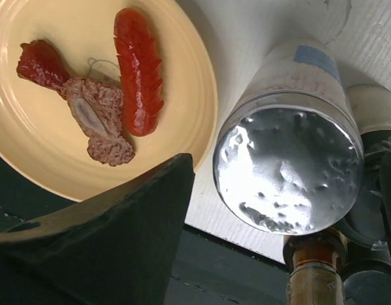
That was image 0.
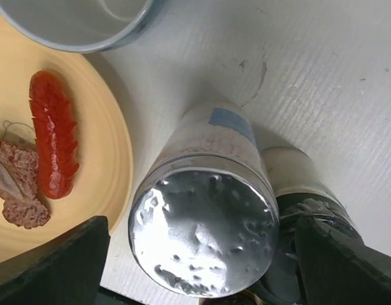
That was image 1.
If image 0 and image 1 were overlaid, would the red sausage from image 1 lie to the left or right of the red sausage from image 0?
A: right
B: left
B
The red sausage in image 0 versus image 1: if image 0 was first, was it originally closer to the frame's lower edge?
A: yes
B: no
B
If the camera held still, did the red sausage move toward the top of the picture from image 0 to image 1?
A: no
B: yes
A
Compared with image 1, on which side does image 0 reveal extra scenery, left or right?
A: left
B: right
A
